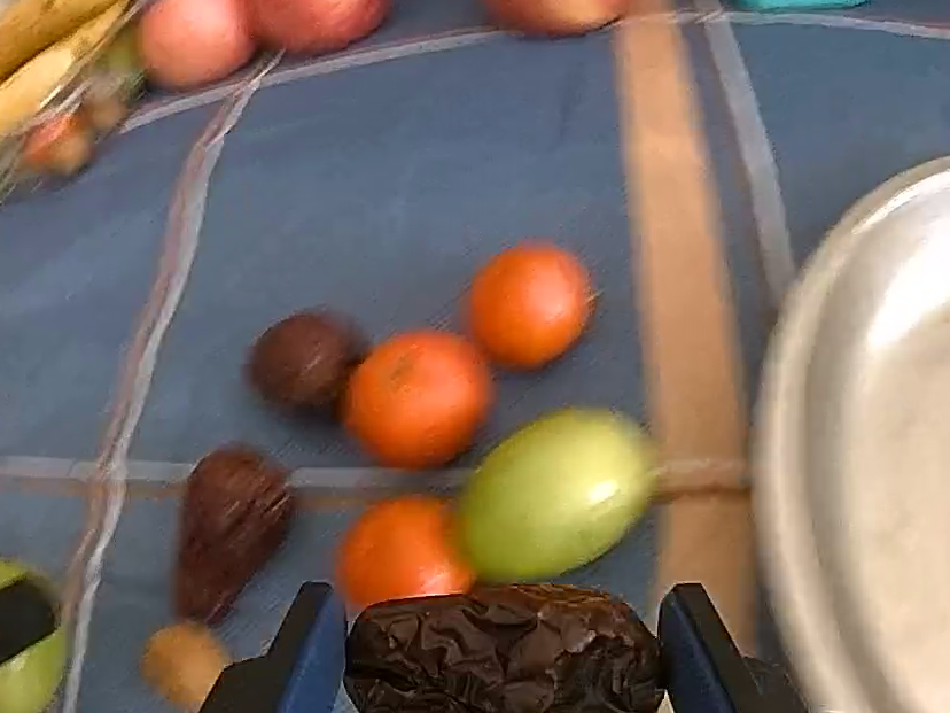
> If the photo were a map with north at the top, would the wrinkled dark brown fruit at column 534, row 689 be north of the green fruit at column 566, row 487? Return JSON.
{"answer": "no"}
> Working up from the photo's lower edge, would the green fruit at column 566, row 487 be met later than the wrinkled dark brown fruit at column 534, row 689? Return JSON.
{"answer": "yes"}
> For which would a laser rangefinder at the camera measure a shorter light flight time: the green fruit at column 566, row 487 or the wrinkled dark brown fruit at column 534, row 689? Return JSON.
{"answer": "the wrinkled dark brown fruit"}
